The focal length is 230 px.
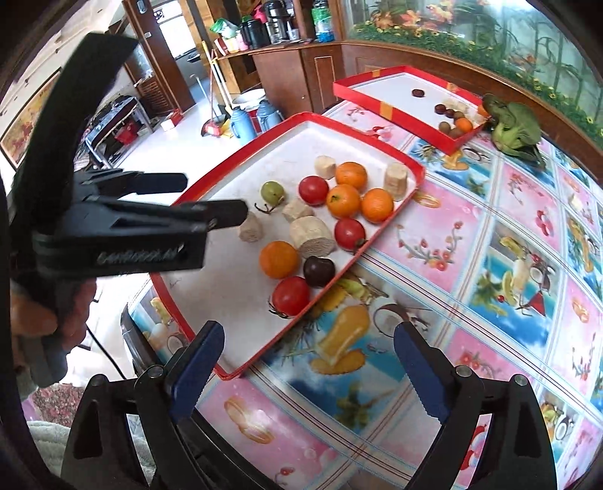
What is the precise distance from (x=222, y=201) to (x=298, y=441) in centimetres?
19.3

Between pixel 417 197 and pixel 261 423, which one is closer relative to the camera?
pixel 261 423

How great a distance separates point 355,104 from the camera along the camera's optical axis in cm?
35.2

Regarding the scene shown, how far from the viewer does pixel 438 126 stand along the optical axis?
284 millimetres

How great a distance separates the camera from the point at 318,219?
0.211 metres

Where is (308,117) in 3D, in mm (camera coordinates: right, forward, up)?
(2, 301, 213)

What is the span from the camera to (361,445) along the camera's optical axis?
5.54 inches

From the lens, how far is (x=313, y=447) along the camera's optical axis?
145 millimetres

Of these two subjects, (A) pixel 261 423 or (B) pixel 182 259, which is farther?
(A) pixel 261 423

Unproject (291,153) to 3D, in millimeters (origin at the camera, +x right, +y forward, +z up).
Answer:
(-23, 298, 148)

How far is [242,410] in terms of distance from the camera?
6.64 inches

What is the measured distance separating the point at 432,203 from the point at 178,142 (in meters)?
2.684

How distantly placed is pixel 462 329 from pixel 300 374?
0.500 ft

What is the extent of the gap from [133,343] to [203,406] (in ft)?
0.398

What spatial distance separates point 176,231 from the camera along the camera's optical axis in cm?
7.8

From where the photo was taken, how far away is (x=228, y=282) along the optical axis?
224 millimetres

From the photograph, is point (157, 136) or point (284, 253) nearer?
point (284, 253)

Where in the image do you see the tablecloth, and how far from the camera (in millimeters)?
(471, 233), 212 millimeters
